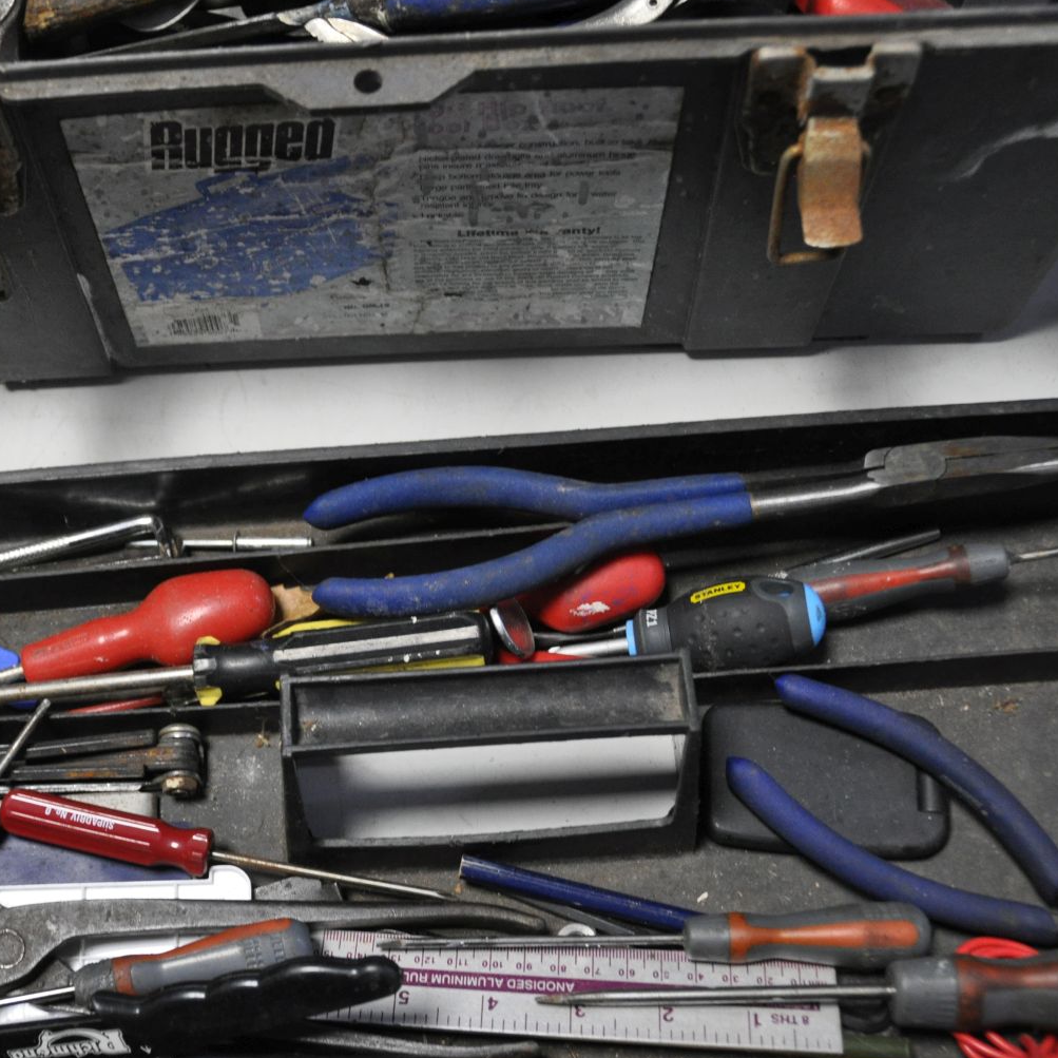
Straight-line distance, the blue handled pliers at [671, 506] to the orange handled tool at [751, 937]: 13.9 cm.
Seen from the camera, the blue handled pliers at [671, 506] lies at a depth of 66.1 cm.
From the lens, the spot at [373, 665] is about 66.1 cm away.
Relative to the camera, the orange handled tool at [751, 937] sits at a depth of 60.8 cm.
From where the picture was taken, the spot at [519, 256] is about 68.3 cm away.
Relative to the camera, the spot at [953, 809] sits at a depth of 65.8 cm.
